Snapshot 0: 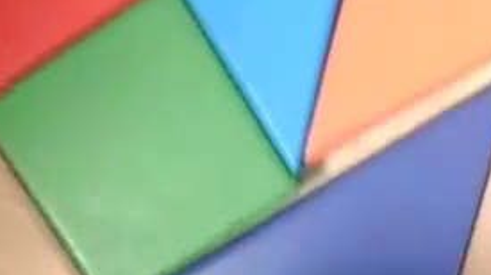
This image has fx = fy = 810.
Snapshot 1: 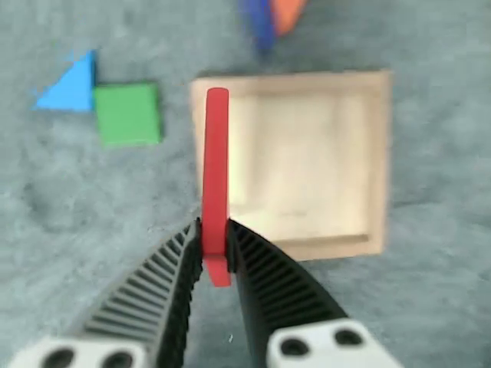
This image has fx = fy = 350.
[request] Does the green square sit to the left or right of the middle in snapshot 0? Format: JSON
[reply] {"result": "left"}
